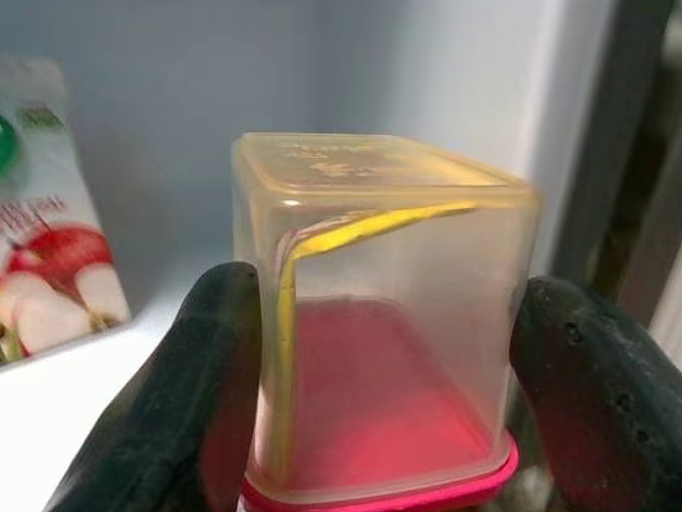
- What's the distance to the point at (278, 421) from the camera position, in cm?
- 9.3 cm
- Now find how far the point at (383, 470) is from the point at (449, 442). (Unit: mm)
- 14 mm
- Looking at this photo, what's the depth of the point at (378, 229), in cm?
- 8.7 cm
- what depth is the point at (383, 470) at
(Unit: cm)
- 10.1 cm
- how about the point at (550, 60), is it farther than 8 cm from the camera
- Yes
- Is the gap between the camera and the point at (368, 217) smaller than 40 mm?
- No
